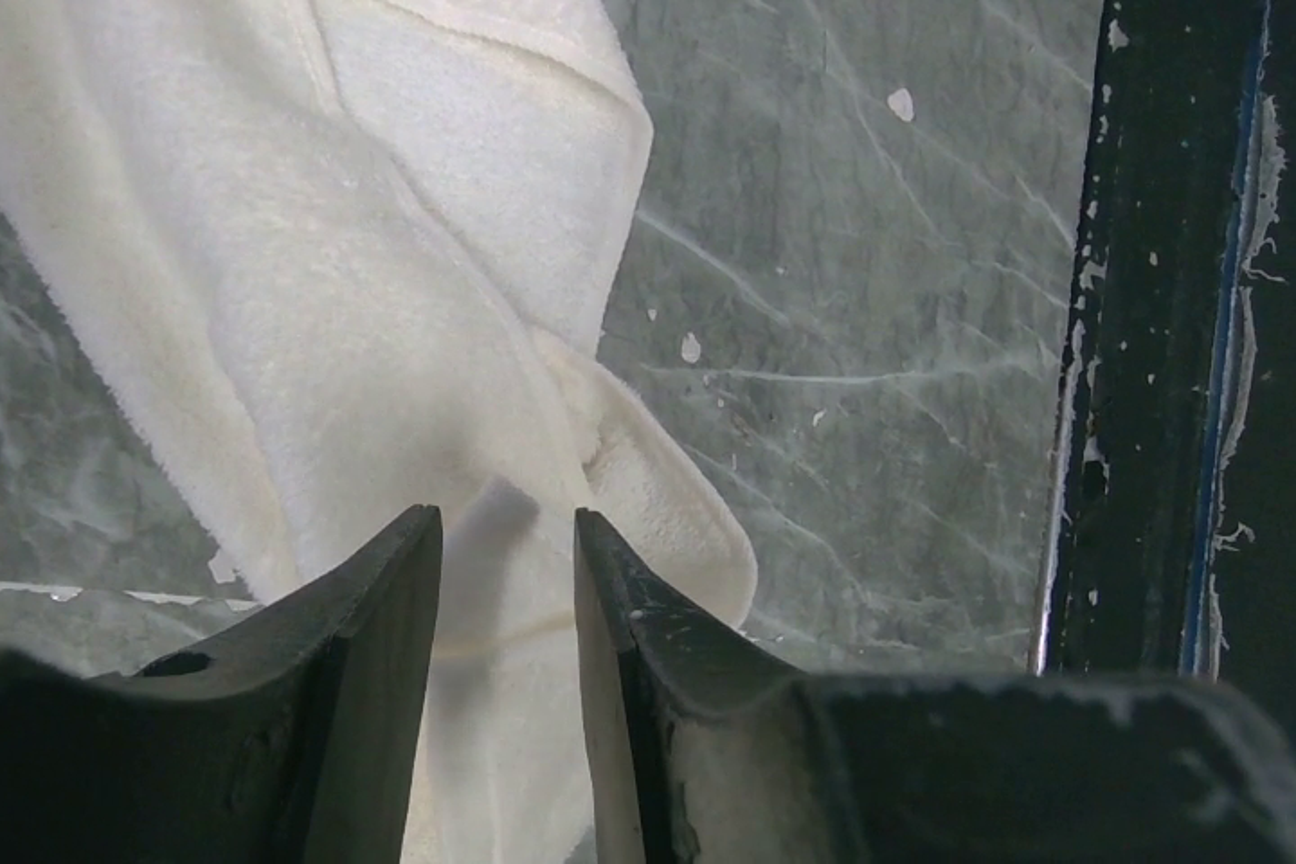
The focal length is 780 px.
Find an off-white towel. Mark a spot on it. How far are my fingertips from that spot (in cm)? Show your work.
Where the fingertips would meet: pixel (505, 528), depth ≈ 14.9 cm
Off-white towel: pixel (314, 188), depth ≈ 17.0 cm
Ahead = object depth − fingertip depth = 17.0 − 14.9 = 2.1 cm
Right of the fingertips ≈ -4.3 cm
Down from the fingertips ≈ -7.2 cm
Distance = √(ahead² + right² + down²) = √(2.1² + (-4.3)² + (-7.2)²) = 8.6 cm
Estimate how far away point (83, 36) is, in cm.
17.8
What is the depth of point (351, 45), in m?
0.203
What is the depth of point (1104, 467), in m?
0.261
